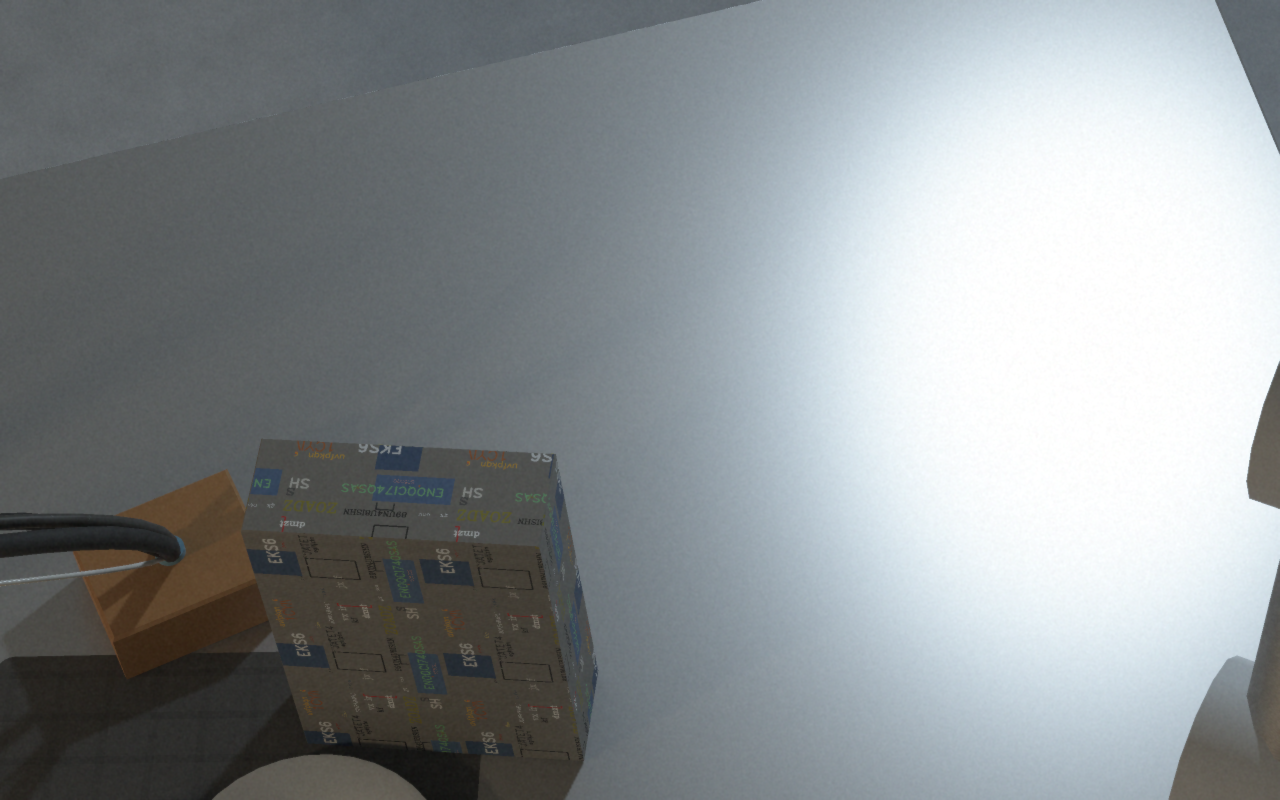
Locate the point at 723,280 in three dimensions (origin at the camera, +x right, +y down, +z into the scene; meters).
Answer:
(0.052, -0.075, 2.534)

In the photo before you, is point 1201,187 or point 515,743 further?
point 1201,187

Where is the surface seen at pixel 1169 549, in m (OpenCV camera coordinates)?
(0.313, 0.088, 2.386)

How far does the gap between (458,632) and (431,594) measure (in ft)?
0.129

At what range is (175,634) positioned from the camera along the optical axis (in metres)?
2.387

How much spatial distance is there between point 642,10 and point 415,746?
1.533 metres

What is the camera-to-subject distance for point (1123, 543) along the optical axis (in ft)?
7.848

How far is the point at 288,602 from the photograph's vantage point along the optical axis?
2.237m

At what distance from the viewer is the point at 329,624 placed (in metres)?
2.250

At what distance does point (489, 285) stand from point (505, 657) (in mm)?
366

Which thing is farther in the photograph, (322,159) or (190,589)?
(322,159)

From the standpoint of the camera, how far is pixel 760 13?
266.0cm

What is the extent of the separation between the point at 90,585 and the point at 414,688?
8.87 inches

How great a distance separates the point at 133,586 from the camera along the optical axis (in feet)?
7.829

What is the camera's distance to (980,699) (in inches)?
92.08

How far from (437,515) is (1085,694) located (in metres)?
0.414

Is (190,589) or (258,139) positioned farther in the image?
(258,139)

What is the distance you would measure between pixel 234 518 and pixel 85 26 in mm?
1505

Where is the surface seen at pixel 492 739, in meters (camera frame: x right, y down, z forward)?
(-0.085, 0.196, 2.332)

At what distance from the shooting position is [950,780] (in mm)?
2310

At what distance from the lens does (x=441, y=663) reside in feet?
7.445
